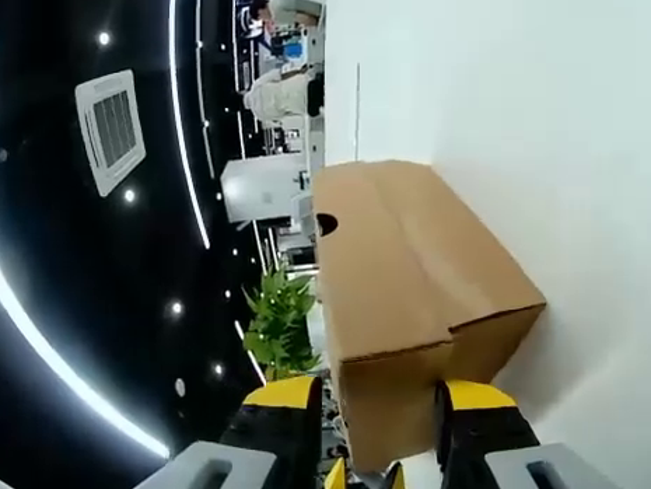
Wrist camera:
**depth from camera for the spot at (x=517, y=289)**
0.4 feet

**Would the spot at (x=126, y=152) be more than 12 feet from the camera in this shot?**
no

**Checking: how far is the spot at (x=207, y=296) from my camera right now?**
14.2 feet

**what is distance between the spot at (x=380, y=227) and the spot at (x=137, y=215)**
11.1 feet

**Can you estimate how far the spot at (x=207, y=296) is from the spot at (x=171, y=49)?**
12.1 feet

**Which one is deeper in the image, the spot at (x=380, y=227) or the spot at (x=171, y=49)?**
the spot at (x=171, y=49)

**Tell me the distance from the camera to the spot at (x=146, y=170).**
9.5 feet

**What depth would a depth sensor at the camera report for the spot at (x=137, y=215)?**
9.1 feet

